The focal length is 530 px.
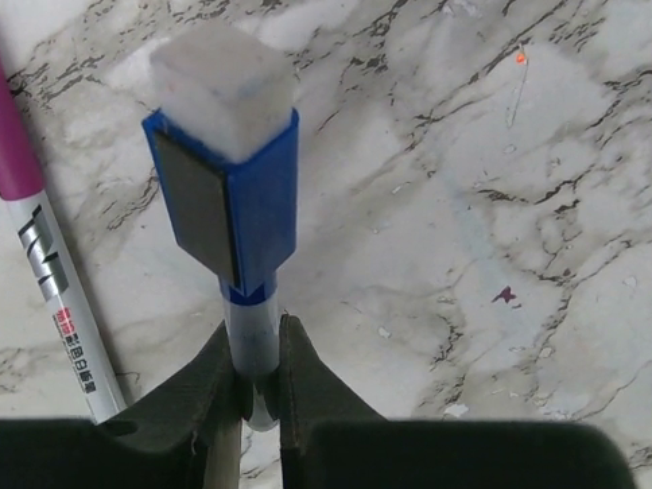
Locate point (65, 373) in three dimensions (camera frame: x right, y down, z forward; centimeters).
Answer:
(-8.3, 4.1, 16.1)

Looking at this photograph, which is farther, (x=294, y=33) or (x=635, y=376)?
(x=635, y=376)

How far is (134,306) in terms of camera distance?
6.02 inches

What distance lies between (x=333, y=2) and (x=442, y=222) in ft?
0.213

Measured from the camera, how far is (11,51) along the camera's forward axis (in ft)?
0.394

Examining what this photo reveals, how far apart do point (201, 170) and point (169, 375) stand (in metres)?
0.107

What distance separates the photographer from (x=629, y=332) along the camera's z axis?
174mm

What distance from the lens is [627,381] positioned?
0.603 feet

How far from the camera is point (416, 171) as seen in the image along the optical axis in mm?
144

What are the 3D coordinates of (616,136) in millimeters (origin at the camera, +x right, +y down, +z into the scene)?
(76, -28, 145)

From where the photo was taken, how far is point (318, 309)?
0.159 m

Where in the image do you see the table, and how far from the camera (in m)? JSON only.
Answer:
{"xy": [527, 200], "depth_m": 0.150}

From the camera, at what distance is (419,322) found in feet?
0.541

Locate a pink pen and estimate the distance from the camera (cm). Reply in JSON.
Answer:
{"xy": [54, 294], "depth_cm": 13.9}

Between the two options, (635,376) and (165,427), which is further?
(635,376)

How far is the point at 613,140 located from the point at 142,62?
0.403ft

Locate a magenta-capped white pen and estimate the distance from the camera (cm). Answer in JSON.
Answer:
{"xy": [22, 221], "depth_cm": 12.8}

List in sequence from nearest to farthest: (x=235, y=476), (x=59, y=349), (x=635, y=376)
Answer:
(x=235, y=476) < (x=59, y=349) < (x=635, y=376)

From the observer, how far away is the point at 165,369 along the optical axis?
164 millimetres

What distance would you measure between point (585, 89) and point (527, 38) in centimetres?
2.1
